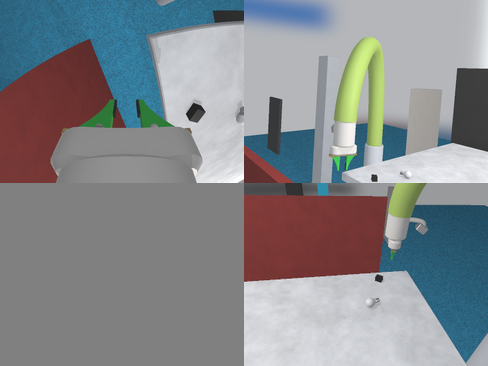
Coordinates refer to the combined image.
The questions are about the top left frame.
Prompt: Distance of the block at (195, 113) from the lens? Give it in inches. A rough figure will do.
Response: 6 inches.

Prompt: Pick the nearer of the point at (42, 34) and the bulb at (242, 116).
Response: The bulb at (242, 116).

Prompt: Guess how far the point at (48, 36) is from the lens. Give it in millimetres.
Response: 995 millimetres.

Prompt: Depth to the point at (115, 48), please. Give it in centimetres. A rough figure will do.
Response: 105 centimetres.

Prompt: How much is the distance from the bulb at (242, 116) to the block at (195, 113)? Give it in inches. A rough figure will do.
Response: 5 inches.

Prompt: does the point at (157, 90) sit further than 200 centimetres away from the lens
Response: No.

